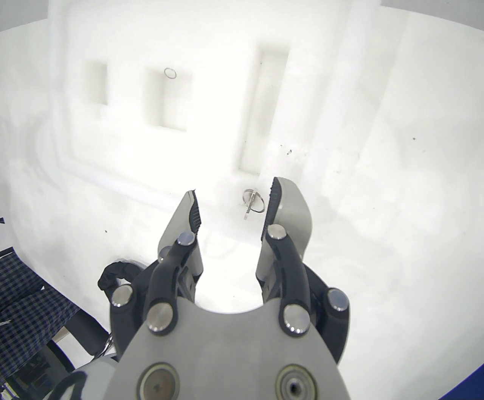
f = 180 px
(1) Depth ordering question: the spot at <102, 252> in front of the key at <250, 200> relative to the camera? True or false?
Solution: False
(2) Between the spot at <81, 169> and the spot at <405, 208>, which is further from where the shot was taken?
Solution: spot at <81, 169>
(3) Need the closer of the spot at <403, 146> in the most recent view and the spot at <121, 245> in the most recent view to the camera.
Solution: spot at <403, 146> in the most recent view
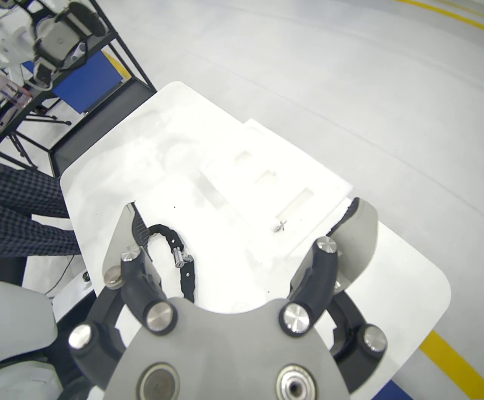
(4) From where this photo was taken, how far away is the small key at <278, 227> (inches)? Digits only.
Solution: 14.1
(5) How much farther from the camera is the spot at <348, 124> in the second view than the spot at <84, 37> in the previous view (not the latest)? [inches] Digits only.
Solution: 38.9
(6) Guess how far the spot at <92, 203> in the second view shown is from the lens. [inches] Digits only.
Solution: 22.0
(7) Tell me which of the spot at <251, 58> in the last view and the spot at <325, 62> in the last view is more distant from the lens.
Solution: spot at <251, 58> in the last view
